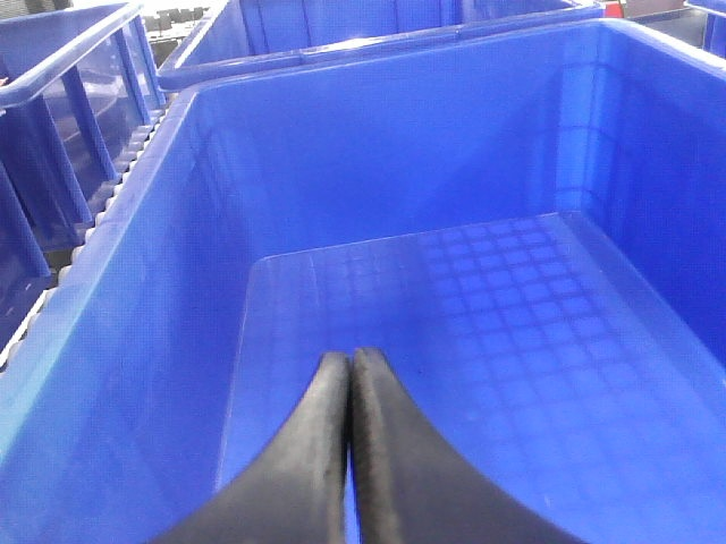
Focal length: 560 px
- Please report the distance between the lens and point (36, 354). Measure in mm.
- It's about 180 mm away.
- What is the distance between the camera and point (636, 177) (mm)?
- It's 398 mm away.
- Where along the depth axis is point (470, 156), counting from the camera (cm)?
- Close to 45.8 cm.
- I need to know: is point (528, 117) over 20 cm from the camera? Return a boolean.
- true
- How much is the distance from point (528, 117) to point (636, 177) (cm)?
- Best guess: 9.3 cm.
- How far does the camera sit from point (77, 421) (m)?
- Roughly 0.189 m.
